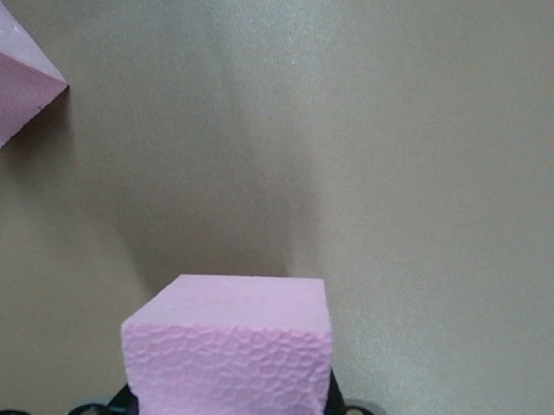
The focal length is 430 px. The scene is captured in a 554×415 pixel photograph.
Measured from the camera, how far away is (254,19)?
0.668 ft

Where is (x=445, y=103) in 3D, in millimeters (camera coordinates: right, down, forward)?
(79, -49, 205)

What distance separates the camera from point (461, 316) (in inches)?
8.32

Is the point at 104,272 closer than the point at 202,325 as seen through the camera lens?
No

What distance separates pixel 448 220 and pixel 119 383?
18.5 centimetres

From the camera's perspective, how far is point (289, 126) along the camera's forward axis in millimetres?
206

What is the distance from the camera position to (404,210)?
20.8 cm

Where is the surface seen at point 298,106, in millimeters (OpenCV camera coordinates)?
(10, -48, 206)

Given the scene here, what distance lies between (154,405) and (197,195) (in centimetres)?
11.1

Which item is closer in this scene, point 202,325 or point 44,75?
point 202,325

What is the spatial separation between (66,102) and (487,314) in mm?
231

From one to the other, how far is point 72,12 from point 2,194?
0.312ft

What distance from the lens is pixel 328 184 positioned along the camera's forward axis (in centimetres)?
20.8

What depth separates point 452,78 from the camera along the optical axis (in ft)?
0.671

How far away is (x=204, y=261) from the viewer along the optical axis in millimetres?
211

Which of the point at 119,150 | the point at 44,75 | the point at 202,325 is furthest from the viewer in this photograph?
the point at 119,150

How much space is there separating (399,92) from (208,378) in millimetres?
156

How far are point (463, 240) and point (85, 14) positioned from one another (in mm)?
211

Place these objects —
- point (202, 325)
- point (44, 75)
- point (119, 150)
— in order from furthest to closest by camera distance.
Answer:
point (119, 150) → point (44, 75) → point (202, 325)

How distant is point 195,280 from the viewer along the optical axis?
16.3 cm

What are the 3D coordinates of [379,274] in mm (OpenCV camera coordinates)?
(50, 33, 210)

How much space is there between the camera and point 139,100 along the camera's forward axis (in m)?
0.206

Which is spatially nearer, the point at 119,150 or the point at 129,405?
the point at 129,405
